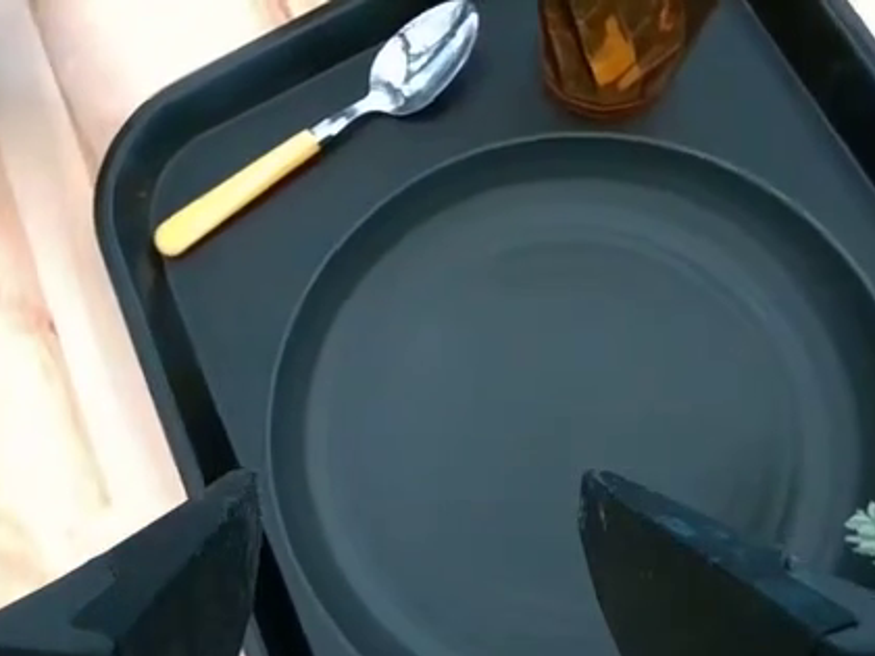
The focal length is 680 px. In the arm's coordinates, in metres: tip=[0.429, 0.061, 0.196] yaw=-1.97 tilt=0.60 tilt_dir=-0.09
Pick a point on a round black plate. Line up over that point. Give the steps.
Round black plate: at (586, 309)
Going straight down, the gripper lands at: (482, 514)
Gap right in the image ≈ 0.049 m
Gap up in the image ≈ 0.090 m
Image right, in the arm's axes = (cos(yaw), sin(yaw)) = (cos(-1.97), sin(-1.97)) = (-0.389, -0.921)
Image up, in the arm's axes = (-sin(yaw), cos(yaw)) = (0.921, -0.389)
Move = gap right × image right + gap up × image up = 0.049 × (-0.389, -0.921) + 0.090 × (0.921, -0.389) = (0.064, -0.080) m
Goal = tip + move = (0.429, 0.061) + (0.064, -0.080) = (0.493, -0.019) m
Length of the move = √(0.064² + (-0.080)²) = 0.102 m
Lined up before the move (within 0.02 m)? 0.102 ≥ 0.02, so no
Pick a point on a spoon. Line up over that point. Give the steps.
Spoon: at (423, 53)
Going straight down, the gripper lands at: (482, 514)
Gap right in the image ≈ -0.019 m
Gap up in the image ≈ 0.223 m
Image right, in the arm's axes = (cos(yaw), sin(yaw)) = (cos(-1.97), sin(-1.97)) = (-0.389, -0.921)
Image up, in the arm's axes = (-sin(yaw), cos(yaw)) = (0.921, -0.389)
Move = gap right × image right + gap up × image up = -0.019 × (-0.389, -0.921) + 0.223 × (0.921, -0.389) = (0.213, -0.069) m
Goal = tip + move = (0.429, 0.061) + (0.213, -0.069) = (0.642, -0.008) m
Length of the move = √(0.213² + (-0.069)²) = 0.224 m
Lined up before the move (within 0.02 m)? 0.224 ≥ 0.02, so no
